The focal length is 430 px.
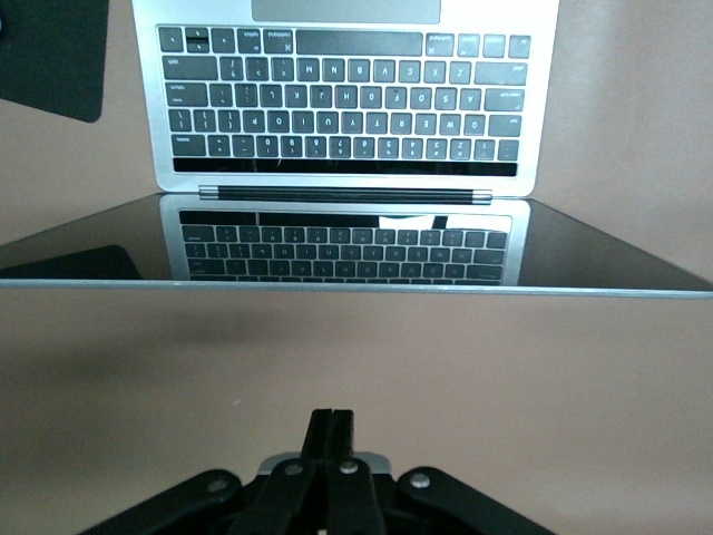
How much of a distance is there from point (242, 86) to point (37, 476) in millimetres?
440

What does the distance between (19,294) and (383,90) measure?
359 millimetres

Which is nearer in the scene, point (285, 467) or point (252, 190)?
point (285, 467)

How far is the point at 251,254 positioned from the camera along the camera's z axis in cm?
22.5

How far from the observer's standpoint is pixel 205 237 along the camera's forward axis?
0.25 metres

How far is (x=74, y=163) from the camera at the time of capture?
34.3cm

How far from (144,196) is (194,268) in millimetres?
188

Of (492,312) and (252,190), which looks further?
(492,312)

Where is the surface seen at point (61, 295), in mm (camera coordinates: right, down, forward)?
(-264, 21, 378)

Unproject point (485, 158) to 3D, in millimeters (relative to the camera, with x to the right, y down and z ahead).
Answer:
(99, -90, 342)

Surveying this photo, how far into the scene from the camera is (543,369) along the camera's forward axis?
40.4 centimetres

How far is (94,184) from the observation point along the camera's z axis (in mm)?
349

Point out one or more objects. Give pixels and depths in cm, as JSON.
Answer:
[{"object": "laptop", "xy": [344, 100], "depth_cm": 32.6}]

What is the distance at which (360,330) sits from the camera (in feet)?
1.28

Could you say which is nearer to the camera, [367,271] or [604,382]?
[367,271]

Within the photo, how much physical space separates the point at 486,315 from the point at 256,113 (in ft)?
0.84

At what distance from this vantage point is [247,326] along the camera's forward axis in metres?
0.39

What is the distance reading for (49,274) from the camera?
0.19 meters
